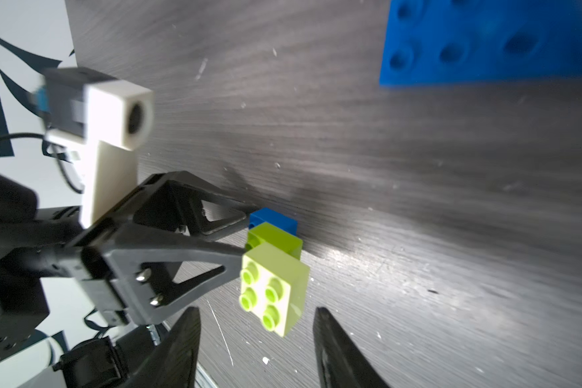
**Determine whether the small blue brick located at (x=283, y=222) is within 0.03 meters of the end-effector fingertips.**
no

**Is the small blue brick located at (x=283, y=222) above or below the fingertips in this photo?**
above

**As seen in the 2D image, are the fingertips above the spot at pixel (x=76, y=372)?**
yes

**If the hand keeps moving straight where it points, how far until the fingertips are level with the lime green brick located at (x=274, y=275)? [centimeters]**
approximately 2.2 centimeters

